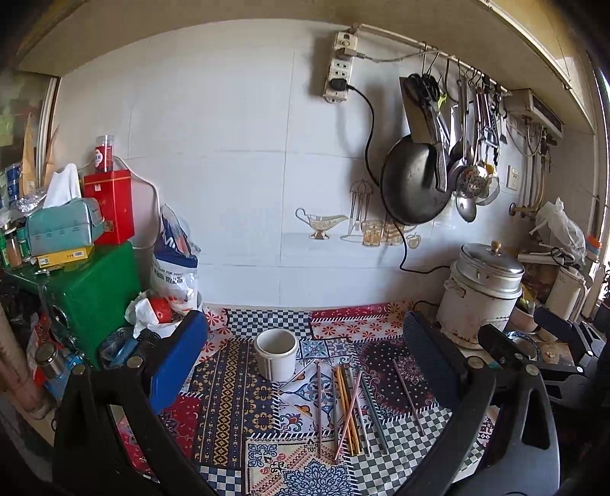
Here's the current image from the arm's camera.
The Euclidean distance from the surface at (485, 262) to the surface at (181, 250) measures 73 cm.
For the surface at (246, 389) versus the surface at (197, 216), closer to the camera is the surface at (246, 389).
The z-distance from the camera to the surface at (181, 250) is 44 cm.
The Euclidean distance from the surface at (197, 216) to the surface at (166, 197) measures 10 cm.
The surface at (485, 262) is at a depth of 48 cm.
